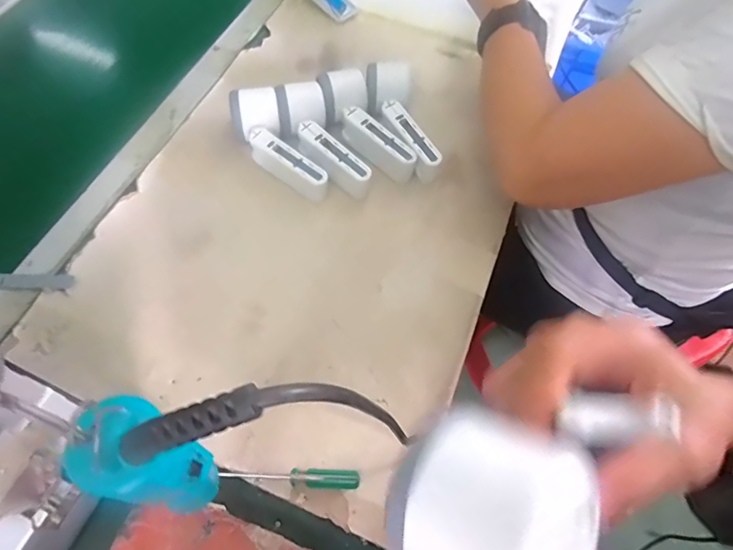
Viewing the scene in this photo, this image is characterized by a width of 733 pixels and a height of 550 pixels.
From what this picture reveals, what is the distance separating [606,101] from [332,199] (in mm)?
277

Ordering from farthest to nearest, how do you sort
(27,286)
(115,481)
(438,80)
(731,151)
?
(438,80) → (27,286) → (731,151) → (115,481)

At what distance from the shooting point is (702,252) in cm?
52.6

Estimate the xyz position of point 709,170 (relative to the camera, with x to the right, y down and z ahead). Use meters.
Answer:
(0.275, -0.084, 0.391)

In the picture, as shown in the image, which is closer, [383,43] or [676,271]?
[676,271]

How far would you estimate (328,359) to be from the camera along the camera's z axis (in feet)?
1.443

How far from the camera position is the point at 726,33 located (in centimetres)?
33.9

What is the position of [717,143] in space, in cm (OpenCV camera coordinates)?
(26.6, -10.1, 37.0)

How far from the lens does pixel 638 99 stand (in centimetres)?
37.9

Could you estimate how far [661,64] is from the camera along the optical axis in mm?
372

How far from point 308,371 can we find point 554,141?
0.301 metres

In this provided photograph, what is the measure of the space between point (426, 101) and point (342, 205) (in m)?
0.211

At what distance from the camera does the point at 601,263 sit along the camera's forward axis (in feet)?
2.005

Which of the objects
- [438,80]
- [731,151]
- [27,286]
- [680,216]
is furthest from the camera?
[438,80]

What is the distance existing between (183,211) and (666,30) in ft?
1.640

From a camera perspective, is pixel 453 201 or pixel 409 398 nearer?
pixel 409 398

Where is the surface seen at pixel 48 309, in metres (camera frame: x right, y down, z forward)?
(-0.305, 0.033, 0.438)

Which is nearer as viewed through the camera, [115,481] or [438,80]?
[115,481]

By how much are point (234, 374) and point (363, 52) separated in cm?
46.5

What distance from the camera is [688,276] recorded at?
0.549 m

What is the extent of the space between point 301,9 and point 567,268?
0.524 metres

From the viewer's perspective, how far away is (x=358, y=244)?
1.667 feet

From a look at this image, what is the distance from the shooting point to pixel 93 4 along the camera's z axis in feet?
2.426
